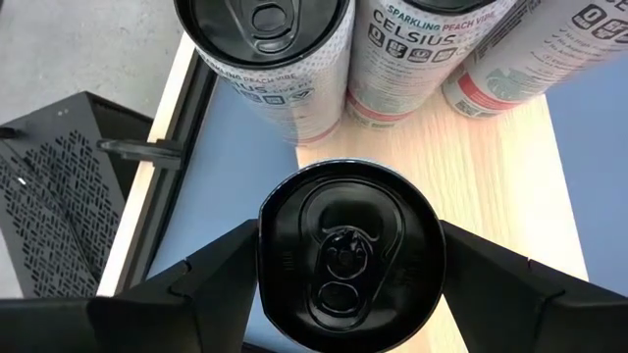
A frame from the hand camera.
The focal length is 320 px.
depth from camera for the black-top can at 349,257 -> I'd say 9.3 cm.
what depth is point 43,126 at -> Depth: 65.3 cm.
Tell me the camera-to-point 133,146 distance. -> That's 27.8 cm.
